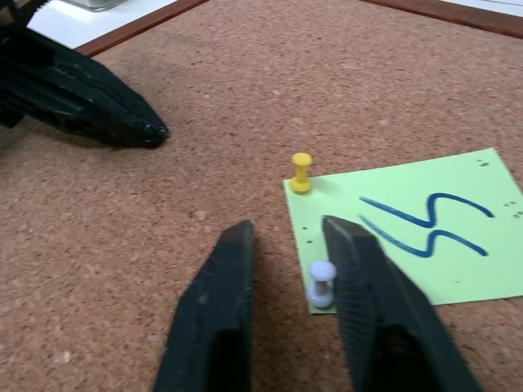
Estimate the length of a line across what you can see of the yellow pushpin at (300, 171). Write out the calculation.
Real size ≈ 1.5 cm
Edges: (299, 193), (302, 153)
Size in the image = √((302 - 299)² + (193 - 153)²) = 40 px
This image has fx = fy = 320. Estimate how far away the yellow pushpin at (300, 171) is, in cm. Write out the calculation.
Distance = focal length · real size / size in the image = 320 · 1.5 / 40 = 12.0 cm
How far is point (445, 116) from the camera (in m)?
0.14
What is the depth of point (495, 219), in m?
0.10
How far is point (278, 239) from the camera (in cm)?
10.8
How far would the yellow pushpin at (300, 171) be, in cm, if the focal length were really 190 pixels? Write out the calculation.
Distance = focal length · real size / size in the image = 190 · 1.5 / 40 = 7.1 cm
